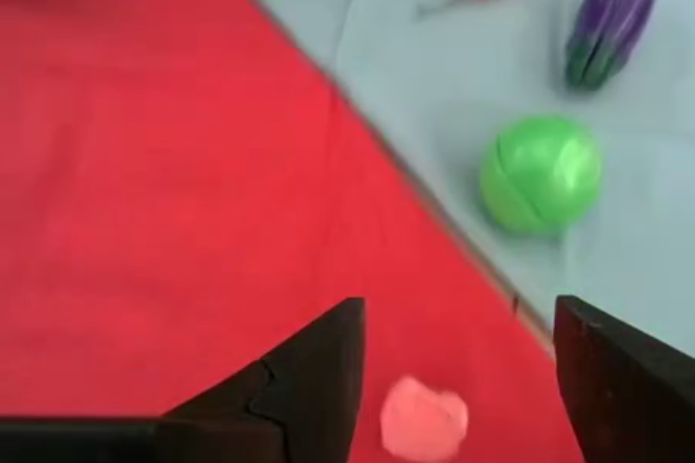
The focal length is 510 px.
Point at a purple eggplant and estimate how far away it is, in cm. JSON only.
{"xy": [616, 10], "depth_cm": 23.9}
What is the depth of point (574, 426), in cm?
8.2
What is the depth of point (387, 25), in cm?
25.7
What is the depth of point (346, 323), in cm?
8.9
